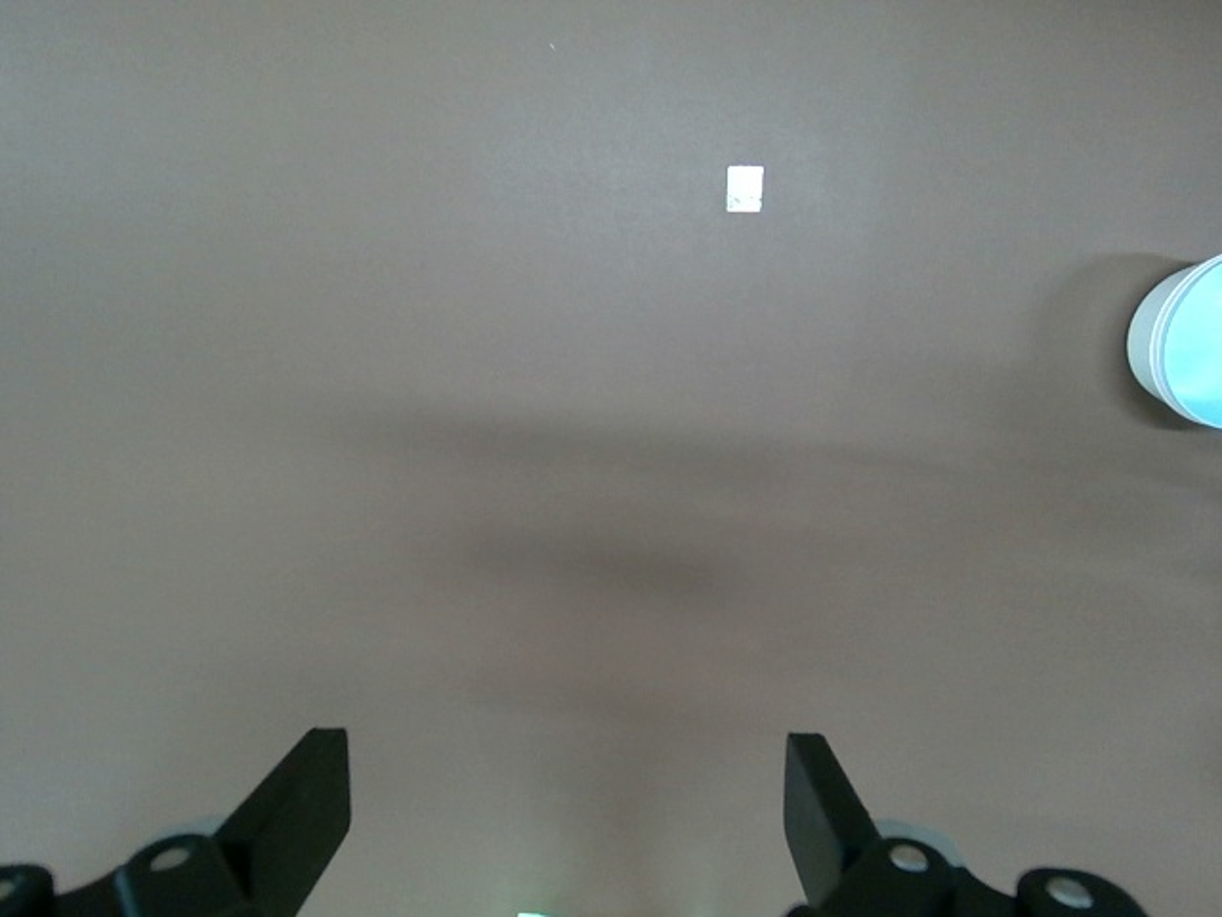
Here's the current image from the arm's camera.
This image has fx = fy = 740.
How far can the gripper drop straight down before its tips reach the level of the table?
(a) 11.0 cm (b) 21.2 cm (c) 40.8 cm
c
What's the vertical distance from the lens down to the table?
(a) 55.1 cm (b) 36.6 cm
a
